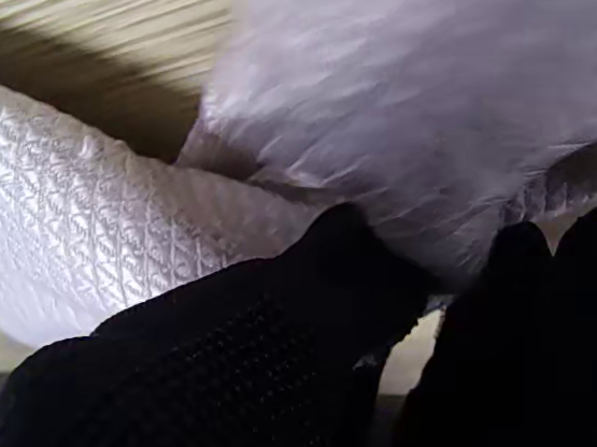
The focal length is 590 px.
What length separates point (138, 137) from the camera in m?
0.121

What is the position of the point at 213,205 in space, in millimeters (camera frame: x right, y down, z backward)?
(-15, -3, -109)

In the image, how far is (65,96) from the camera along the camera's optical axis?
0.114 meters

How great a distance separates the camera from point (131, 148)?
0.409ft

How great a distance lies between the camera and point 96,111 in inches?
4.59

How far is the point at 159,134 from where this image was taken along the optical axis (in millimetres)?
119

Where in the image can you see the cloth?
(452, 81)

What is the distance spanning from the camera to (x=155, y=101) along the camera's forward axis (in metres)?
0.112

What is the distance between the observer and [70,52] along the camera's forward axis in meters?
0.104

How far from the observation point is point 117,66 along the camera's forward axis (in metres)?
0.105

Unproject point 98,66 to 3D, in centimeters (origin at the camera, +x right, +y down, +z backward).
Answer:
(-3.3, -2.6, -10.5)
